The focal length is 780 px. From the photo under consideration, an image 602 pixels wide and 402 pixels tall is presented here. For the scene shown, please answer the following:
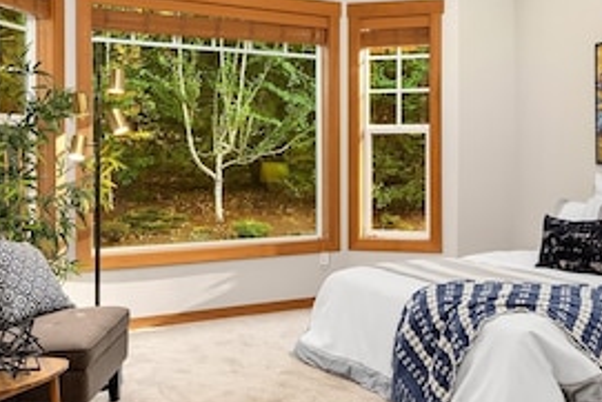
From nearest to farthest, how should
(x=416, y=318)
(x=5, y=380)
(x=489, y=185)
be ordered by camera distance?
1. (x=5, y=380)
2. (x=416, y=318)
3. (x=489, y=185)

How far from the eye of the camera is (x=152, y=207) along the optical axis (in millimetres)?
6237

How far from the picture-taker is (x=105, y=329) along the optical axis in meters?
3.43

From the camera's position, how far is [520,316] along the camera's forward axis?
314 cm

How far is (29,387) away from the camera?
2875 millimetres

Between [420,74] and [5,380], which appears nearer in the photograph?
[5,380]

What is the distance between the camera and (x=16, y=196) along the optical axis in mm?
4248

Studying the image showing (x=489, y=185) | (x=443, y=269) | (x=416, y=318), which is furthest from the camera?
(x=489, y=185)

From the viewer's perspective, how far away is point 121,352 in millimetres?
3740

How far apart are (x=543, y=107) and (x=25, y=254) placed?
386 centimetres

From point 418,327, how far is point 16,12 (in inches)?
125

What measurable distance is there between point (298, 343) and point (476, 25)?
2871 millimetres

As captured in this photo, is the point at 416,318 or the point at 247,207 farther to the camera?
the point at 247,207

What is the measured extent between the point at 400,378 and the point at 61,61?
9.81ft

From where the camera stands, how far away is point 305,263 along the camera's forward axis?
6.08m

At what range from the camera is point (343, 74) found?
6.05 m

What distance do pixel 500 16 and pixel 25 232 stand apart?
3831mm

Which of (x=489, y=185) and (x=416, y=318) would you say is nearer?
(x=416, y=318)

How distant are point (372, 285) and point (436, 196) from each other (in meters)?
2.01

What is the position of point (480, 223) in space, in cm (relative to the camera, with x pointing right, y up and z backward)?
(139, -16, -595)

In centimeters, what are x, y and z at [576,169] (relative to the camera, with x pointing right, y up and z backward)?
(200, 23, -550)

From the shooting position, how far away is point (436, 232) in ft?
19.5

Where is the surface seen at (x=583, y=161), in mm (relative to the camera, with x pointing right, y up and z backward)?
(2026, 288, -5442)
